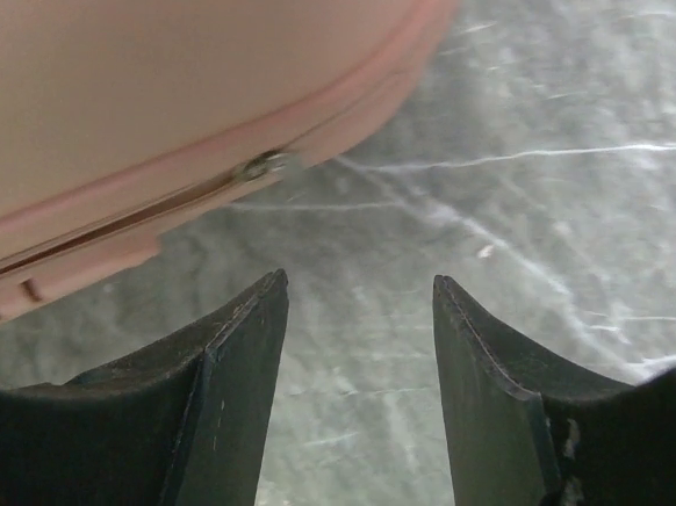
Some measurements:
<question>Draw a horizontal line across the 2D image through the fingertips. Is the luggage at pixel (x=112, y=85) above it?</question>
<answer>yes</answer>
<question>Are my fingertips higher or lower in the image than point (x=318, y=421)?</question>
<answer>higher</answer>
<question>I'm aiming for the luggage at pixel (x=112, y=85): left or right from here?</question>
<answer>left</answer>
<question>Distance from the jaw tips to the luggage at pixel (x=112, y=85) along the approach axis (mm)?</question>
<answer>20 mm</answer>
